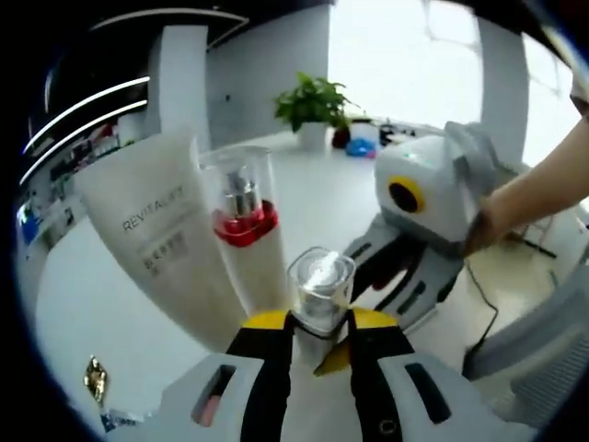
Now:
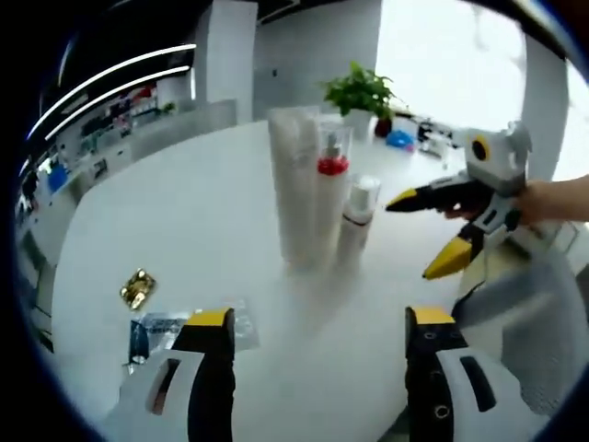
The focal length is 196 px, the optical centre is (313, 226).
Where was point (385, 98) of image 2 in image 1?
[339, 106]
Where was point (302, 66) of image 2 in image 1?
[254, 87]
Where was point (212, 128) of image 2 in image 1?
hidden
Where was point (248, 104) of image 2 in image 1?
[203, 134]
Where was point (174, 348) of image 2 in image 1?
on the gripper
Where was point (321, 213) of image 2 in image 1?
[252, 297]
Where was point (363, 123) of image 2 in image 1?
[319, 136]
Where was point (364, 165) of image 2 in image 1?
[323, 186]
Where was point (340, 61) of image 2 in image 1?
[292, 76]
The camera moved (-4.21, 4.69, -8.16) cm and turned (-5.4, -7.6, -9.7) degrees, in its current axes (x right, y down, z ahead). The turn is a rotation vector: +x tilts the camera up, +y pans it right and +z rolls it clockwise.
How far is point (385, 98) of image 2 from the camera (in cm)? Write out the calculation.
Match in image 1: (339, 106)
Lens distortion: too large to triangulate
Estimated depth ≈ 73.9 cm
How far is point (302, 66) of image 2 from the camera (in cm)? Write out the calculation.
Match in image 1: (254, 87)
Lens distortion: too large to triangulate
Estimated depth ≈ 209.0 cm
